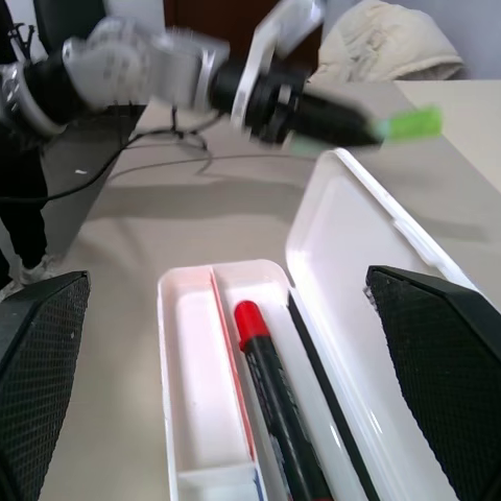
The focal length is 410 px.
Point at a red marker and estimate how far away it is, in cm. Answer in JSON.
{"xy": [304, 480], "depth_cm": 19.0}
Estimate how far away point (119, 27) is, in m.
0.319
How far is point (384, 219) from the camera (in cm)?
19.2
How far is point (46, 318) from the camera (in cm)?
7.6
